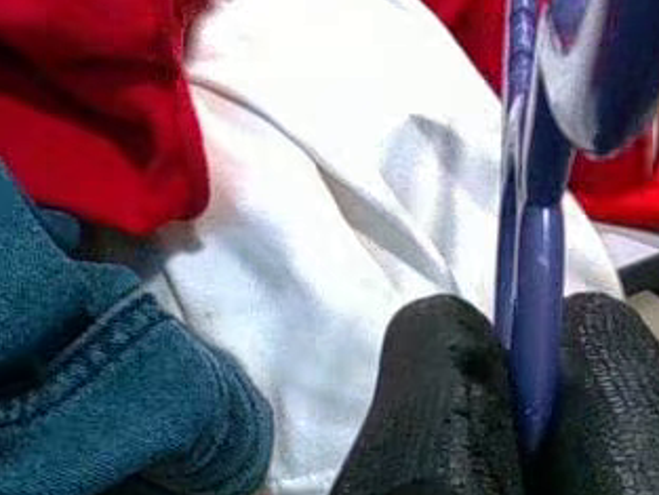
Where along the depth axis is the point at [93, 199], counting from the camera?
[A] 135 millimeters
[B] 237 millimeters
[B] 237 millimeters
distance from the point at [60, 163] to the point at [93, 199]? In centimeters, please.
1.5 centimeters
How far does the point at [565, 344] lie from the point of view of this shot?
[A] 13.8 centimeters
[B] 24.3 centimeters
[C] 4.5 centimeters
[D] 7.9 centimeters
[D] 7.9 centimeters
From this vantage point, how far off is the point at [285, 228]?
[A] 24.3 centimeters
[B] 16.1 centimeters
[A] 24.3 centimeters
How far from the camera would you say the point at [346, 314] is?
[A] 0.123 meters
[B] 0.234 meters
[B] 0.234 meters
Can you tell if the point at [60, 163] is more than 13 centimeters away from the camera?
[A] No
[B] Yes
[B] Yes
